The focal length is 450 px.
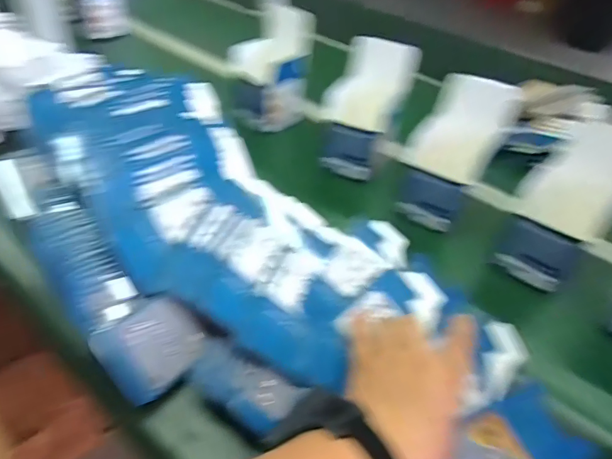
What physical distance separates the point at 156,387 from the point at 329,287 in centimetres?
19.5

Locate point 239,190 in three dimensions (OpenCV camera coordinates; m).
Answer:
(-0.079, -0.045, 0.520)

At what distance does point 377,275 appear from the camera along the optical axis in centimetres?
49.1

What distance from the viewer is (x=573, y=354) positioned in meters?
0.58

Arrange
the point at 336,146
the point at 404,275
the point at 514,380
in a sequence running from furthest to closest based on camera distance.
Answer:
the point at 336,146, the point at 404,275, the point at 514,380

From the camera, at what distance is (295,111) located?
839 mm

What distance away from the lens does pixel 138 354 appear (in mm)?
415

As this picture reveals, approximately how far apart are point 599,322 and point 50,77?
818 mm

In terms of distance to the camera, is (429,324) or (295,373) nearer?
(295,373)

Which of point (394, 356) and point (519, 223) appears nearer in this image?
point (394, 356)

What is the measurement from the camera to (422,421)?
34.1 cm

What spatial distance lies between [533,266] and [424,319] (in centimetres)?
18.1

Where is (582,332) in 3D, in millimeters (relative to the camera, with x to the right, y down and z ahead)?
(327, 122, 556)

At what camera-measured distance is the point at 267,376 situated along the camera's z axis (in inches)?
15.88

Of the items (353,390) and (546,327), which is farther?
(546,327)

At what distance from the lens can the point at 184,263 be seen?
43.9 cm

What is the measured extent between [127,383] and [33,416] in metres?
0.77

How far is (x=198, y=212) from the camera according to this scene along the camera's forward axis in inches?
19.09

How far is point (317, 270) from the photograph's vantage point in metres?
0.47

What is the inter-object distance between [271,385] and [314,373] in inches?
1.61

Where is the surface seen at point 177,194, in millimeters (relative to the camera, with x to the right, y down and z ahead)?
(-144, -39, 491)

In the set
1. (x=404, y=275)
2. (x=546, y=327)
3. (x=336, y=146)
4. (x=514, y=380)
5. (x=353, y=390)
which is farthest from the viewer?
(x=336, y=146)

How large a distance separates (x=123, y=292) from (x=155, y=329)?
0.05 m
